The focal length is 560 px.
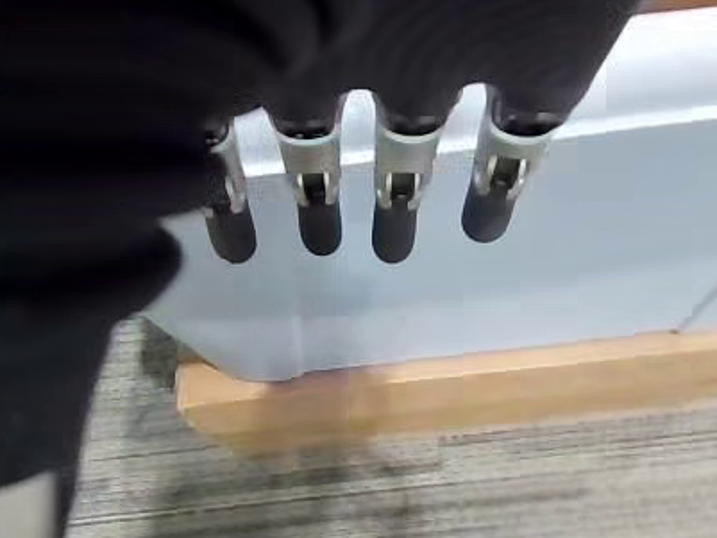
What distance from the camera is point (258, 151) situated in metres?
0.187

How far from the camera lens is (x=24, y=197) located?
0.195ft

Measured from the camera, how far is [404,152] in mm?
146

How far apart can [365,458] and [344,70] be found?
1.829ft

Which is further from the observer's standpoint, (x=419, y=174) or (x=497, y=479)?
(x=497, y=479)

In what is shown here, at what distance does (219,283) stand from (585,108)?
18.0cm

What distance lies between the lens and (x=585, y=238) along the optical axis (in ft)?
0.956

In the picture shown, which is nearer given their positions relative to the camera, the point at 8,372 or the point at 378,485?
the point at 8,372

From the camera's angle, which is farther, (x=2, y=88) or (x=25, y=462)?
(x=25, y=462)

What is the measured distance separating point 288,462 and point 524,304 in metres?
0.342

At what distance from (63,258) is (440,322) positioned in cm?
32.9

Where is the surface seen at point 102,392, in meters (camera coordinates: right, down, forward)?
(-0.298, 0.144, 0.630)

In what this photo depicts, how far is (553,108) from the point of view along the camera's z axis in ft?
0.359

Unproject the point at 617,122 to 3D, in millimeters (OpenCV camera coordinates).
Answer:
(84, -47, 194)

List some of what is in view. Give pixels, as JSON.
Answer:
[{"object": "box", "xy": [635, 201]}]

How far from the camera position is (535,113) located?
11.2 centimetres

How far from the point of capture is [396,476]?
584 millimetres

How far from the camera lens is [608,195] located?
0.823 feet
